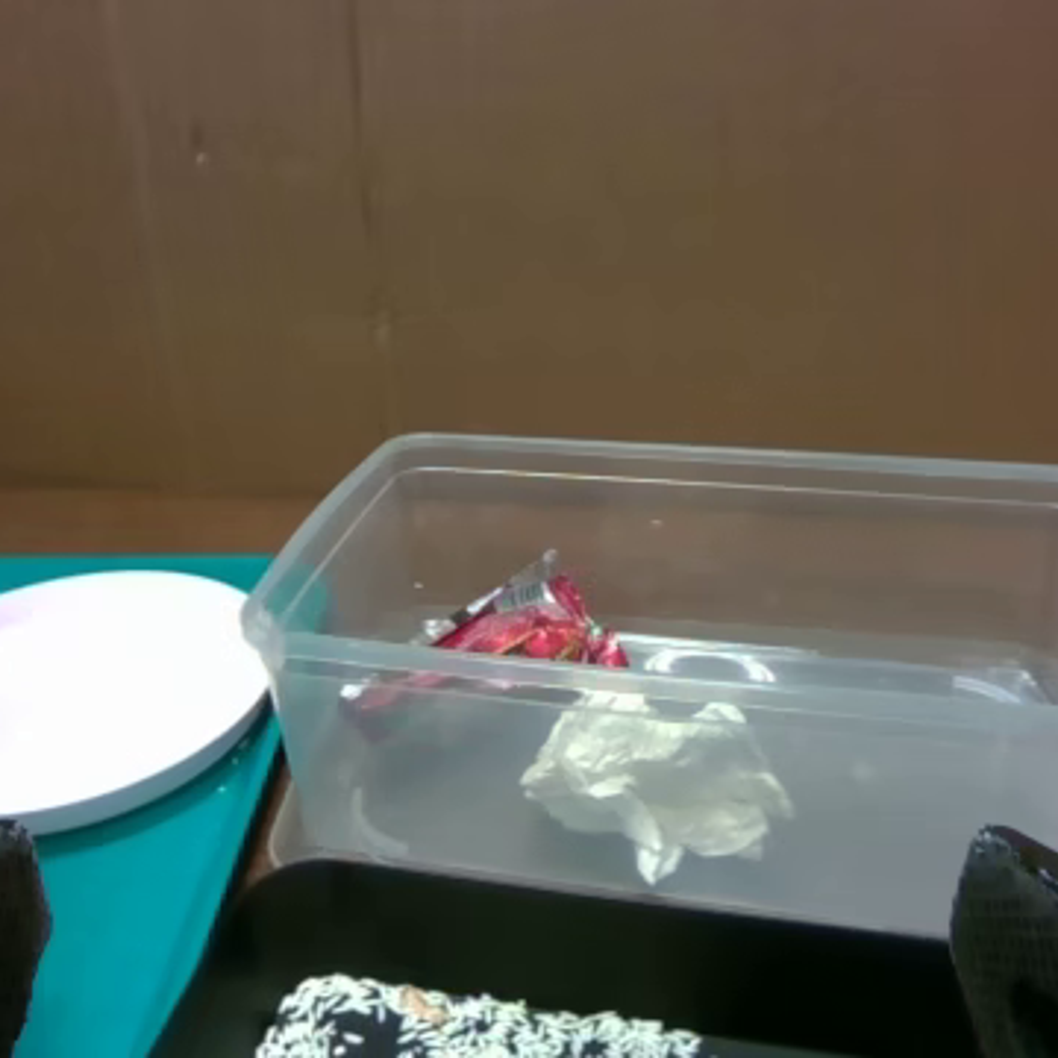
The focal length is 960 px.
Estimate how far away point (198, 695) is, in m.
0.426
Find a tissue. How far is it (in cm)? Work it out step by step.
Location: (662, 780)
Endpoints: (569, 711), (763, 844)
Span in the image = sqrt((763 - 569)**2 + (844 - 711)**2) = 235 px
Real span ~ 7.7 cm
Depth = focal length * real span / span in the image = 960 * 7.7 / 235 = 31.5 cm
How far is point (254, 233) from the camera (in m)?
0.586
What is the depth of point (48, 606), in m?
0.486
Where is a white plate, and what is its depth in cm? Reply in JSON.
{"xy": [69, 695], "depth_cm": 43.2}
